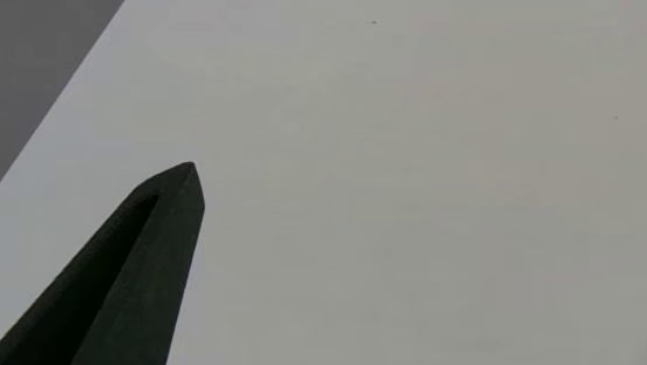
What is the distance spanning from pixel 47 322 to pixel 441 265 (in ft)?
0.924

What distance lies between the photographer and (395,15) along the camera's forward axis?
0.523m

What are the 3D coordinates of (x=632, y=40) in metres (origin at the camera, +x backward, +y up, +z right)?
(-0.486, 0.096, 0.207)

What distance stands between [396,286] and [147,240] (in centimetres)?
25.7

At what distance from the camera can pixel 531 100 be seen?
0.445 m

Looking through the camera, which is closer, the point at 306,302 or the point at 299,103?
the point at 306,302

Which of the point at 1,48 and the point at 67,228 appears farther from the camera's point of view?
the point at 1,48

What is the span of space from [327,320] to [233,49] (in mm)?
227

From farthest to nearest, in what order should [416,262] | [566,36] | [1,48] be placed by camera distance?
[1,48] > [566,36] > [416,262]

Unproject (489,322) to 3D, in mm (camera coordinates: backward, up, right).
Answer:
(-329, -62, 75)

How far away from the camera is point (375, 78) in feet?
1.543

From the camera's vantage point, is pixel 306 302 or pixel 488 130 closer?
pixel 306 302

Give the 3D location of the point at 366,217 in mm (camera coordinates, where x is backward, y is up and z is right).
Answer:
(-383, -18, 23)

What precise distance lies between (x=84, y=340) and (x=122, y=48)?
0.446 metres

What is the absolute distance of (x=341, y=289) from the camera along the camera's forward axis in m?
0.350

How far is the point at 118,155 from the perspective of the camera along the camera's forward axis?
43.1cm

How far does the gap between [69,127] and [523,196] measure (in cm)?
25.6

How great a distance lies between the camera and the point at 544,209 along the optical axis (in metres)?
0.377

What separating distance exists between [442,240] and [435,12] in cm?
21.4

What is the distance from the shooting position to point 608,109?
435mm

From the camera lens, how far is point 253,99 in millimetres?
461

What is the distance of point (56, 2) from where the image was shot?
2.864 ft

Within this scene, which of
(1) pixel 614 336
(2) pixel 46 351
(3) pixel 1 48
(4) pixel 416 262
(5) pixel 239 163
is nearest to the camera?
(2) pixel 46 351
